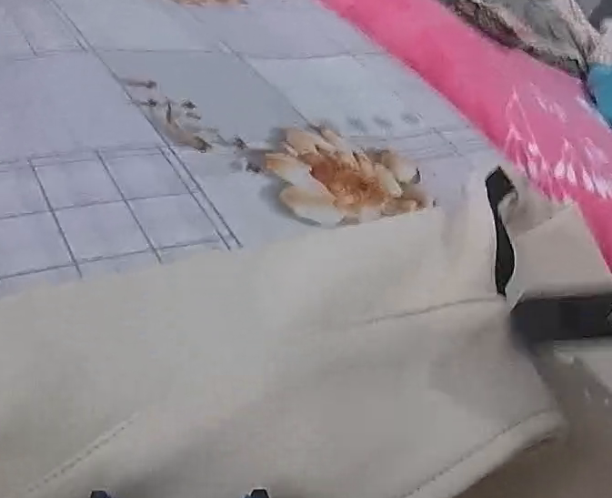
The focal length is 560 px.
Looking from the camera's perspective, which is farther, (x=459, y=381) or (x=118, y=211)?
(x=118, y=211)

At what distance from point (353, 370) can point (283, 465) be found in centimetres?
3.4

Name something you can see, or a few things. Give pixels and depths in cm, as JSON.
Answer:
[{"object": "pink blanket", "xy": [493, 75], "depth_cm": 47.5}, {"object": "floral-printed grey bedsheet", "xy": [30, 94], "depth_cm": 24.3}]

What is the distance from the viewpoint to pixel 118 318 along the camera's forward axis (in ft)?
0.463

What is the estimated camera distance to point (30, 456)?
0.338 ft

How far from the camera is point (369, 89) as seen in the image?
384 millimetres

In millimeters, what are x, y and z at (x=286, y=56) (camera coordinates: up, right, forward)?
(137, -8, 384)

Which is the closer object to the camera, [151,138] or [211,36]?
[151,138]

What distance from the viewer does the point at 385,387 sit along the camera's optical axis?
0.484 ft

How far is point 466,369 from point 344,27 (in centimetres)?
37.8

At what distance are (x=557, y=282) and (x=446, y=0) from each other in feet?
1.666

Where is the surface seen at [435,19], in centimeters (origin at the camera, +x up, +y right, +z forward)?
(23.2, 13.7, 52.0)

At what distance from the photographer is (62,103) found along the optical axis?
9.65 inches

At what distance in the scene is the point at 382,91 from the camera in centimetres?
38.9

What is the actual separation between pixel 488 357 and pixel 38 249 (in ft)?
0.502

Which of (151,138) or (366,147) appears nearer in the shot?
(151,138)

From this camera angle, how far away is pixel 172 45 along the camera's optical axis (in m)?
0.336

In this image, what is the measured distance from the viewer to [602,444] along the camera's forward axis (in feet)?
0.656
